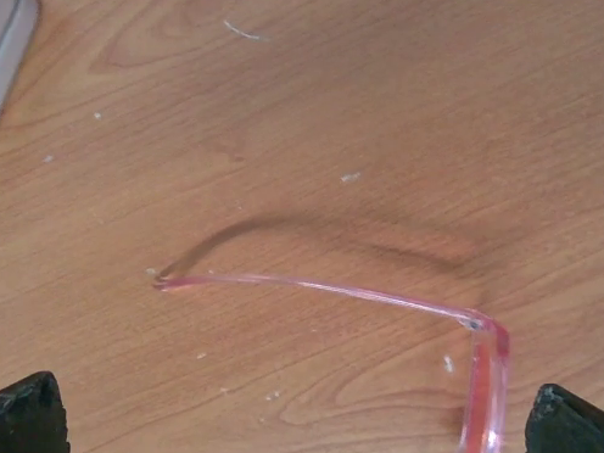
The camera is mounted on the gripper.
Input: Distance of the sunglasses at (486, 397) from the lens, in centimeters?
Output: 19.3 centimeters
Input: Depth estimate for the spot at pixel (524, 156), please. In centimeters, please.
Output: 19.5 centimeters
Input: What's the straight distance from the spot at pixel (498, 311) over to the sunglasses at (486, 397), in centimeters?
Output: 3.5 centimeters
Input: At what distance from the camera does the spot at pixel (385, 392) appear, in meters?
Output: 0.201 meters
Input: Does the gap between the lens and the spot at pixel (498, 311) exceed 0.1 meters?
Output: Yes
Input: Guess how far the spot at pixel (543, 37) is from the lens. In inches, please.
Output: 7.7 inches
